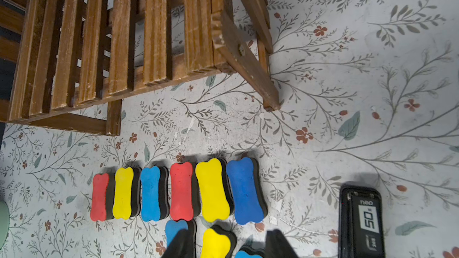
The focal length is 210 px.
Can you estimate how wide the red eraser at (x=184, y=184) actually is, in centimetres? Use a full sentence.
The breadth of the red eraser at (x=184, y=184) is about 3.9 cm.
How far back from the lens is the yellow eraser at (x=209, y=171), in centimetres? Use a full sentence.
The depth of the yellow eraser at (x=209, y=171) is 28.1 cm.
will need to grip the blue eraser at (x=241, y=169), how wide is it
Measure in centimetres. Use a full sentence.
The real width of the blue eraser at (x=241, y=169) is roughly 3.5 cm.
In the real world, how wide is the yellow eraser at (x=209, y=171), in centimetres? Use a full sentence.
The yellow eraser at (x=209, y=171) measures 3.3 cm across.
